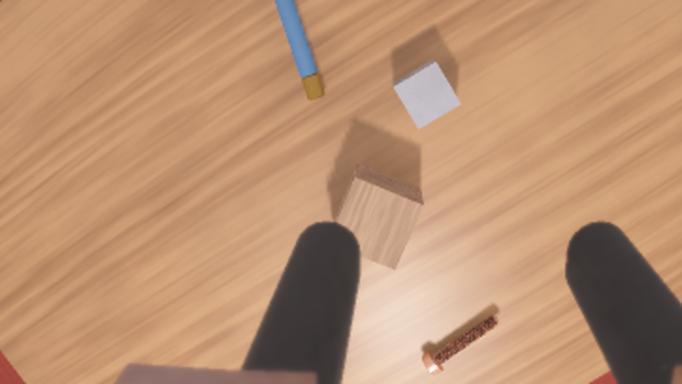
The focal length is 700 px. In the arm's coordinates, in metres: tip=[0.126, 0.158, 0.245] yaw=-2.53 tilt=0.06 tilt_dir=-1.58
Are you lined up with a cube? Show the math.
Cube: pixel (426, 93)
Going straight down, the gripper lands at: (417, 109)
Gap right in the picture ~ 0.005 m
Gap up in the picture ~ 0.009 m
Picture right, in the arm's axes = (cos(yaw), sin(yaw)) = (cos(-2.53), sin(-2.53)) = (-0.819, -0.574)
Picture up, in the arm's axes = (-sin(yaw), cos(yaw)) = (0.574, -0.819)
Move = gap right * picture right + gap up * picture up = 0.005 * (-0.819, -0.574) + 0.009 * (0.574, -0.819) = (0.001, -0.010) m
Goal = tip + move = (0.126, 0.158) + (0.001, -0.010) = (0.127, 0.148) m
Distance to move = sqrt(0.001**2 + (-0.010)**2) = 0.010 m
Lined up (within 0.02 m)? 0.010 < 0.02, so yes
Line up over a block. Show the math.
Block: pixel (379, 213)
Going straight down, the gripper lands at: (417, 109)
Gap right in the picture ~ -0.019 m
Gap up in the picture ~ -0.053 m
Picture right, in the arm's axes = (cos(yaw), sin(yaw)) = (cos(-2.53), sin(-2.53)) = (-0.819, -0.574)
Picture up, in the arm's axes = (-sin(yaw), cos(yaw)) = (0.574, -0.819)
Move = gap right * picture right + gap up * picture up = -0.019 * (-0.819, -0.574) + (-0.053) * (0.574, -0.819) = (-0.015, 0.054) m
Goal = tip + move = (0.126, 0.158) + (-0.015, 0.054) = (0.111, 0.212) m
Distance to move = sqrt((-0.015)**2 + 0.054**2) = 0.056 m
Lined up before the move (within 0.02 m)? 0.056 >= 0.02, so no
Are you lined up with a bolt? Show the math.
Bolt: pixel (458, 345)
Going straight down, the gripper lands at: (417, 109)
Gap right in the picture ~ 0.027 m
Gap up in the picture ~ -0.144 m
Picture right, in the arm's axes = (cos(yaw), sin(yaw)) = (cos(-2.53), sin(-2.53)) = (-0.819, -0.574)
Picture up, in the arm's axes = (-sin(yaw), cos(yaw)) = (0.574, -0.819)
Move = gap right * picture right + gap up * picture up = 0.027 * (-0.819, -0.574) + (-0.144) * (0.574, -0.819) = (-0.105, 0.102) m
Goal = tip + move = (0.126, 0.158) + (-0.105, 0.102) = (0.021, 0.260) m
Distance to move = sqrt((-0.105)**2 + 0.102**2) = 0.146 m
Lined up (within 0.02 m)? 0.146 >= 0.02, so no
